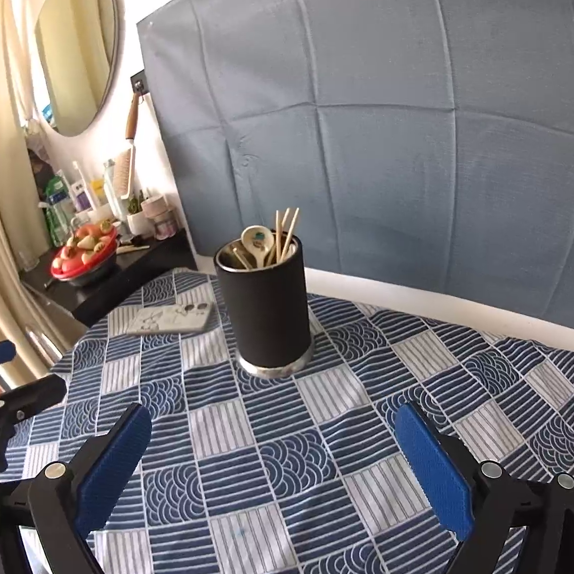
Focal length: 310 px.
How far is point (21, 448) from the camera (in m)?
0.347
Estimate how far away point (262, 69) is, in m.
0.378
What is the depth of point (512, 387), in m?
0.314
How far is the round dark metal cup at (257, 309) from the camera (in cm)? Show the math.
Real size ≈ 9.8 cm
Endpoints: (227, 313), (307, 303)
Apparent size = √((307 - 227)² + (313 - 303)²) = 81 px
Distance = focal length × real size / apparent size = 310 × 9.8 / 81 = 37.5 cm
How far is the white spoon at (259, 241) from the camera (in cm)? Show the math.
Real size ≈ 4.5 cm
Endpoints: (249, 226), (268, 255)
Apparent size = √((268 - 249)² + (255 - 226)²) = 35 px
Distance = focal length × real size / apparent size = 310 × 4.5 / 35 = 39.9 cm
